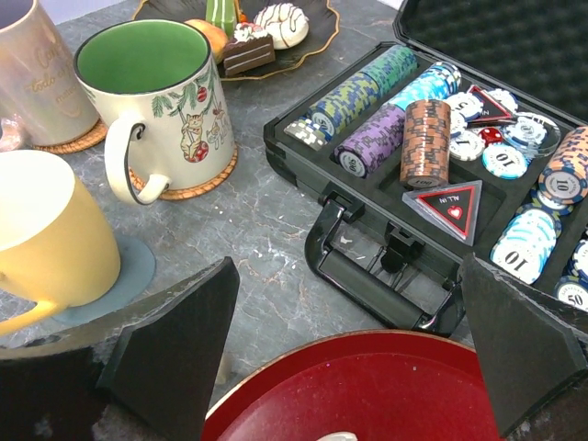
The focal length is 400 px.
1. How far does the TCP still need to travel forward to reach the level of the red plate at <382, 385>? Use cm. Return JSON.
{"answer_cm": 0.8}
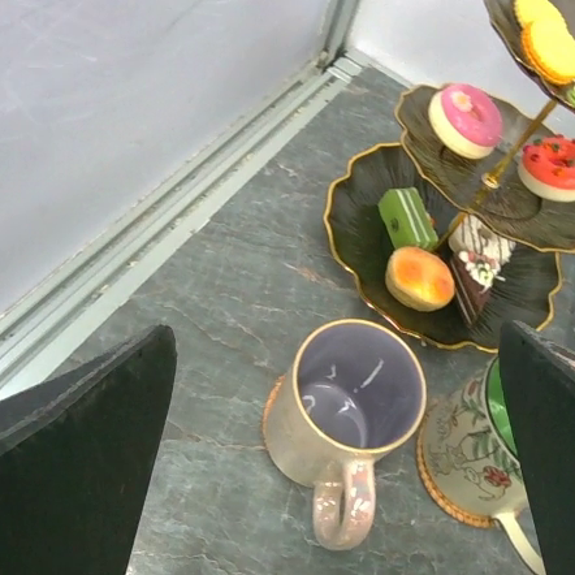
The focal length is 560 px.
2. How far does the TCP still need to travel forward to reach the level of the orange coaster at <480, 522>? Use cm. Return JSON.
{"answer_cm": 4.3}
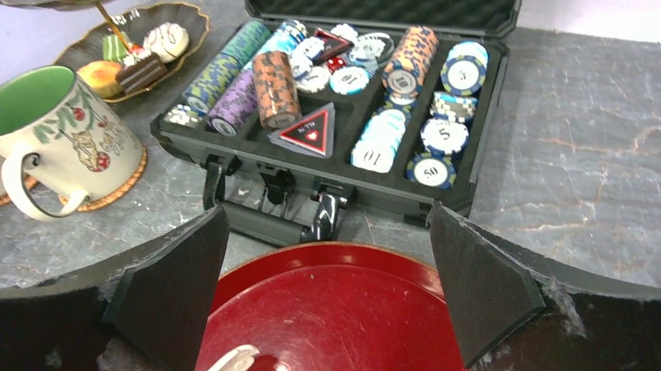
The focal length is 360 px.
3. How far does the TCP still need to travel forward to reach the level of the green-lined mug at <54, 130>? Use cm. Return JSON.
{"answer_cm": 15.2}
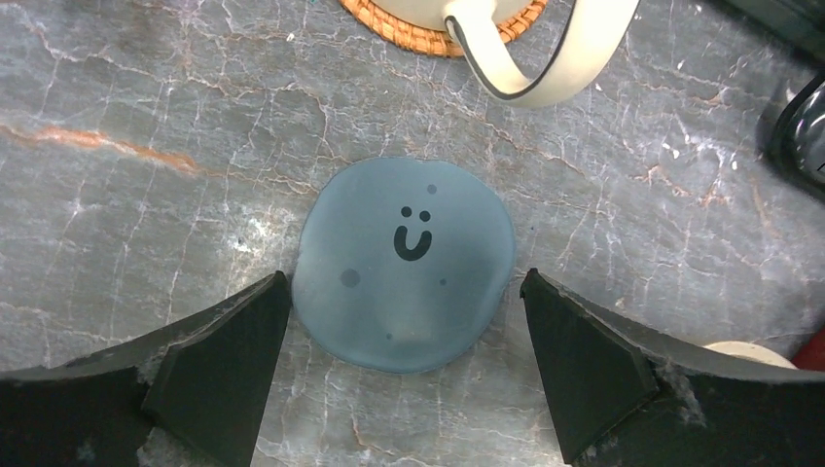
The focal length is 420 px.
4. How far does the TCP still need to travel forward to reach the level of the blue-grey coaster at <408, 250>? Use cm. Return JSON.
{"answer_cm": 1.8}
